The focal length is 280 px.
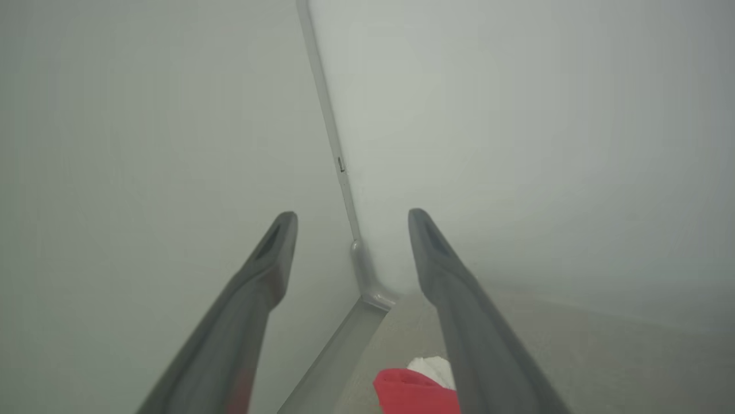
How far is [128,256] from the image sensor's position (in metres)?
0.318

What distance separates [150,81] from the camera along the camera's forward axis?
0.332m

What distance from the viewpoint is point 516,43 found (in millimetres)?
397

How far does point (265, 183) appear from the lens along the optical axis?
47.3cm

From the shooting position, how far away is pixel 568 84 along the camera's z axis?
1.267 ft

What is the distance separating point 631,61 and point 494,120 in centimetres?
18.1

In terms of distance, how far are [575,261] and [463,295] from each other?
1.793 feet

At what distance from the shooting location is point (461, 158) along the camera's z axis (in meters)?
0.518

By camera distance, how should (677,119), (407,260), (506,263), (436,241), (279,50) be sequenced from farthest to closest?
(407,260)
(506,263)
(279,50)
(677,119)
(436,241)

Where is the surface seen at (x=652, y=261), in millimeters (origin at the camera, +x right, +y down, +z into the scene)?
(446, 101, 417)

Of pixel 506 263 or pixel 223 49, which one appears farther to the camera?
pixel 506 263

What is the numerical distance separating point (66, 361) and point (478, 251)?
0.637 metres

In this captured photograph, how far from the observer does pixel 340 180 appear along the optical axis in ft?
2.128

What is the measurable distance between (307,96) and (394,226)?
35.1cm

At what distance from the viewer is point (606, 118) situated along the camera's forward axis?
1.241ft

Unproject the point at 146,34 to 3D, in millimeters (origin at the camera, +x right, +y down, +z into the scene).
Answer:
(-263, -195, 322)

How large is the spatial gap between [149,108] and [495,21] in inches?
18.91

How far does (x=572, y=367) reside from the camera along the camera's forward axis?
28.3 centimetres

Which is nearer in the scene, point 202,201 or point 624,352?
point 624,352

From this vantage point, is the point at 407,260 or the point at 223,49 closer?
the point at 223,49

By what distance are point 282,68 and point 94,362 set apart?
0.477 m

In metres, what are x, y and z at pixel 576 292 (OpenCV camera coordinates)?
(0.386, 0.176, 0.507)

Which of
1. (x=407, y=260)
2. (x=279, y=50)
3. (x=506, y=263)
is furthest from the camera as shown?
(x=407, y=260)
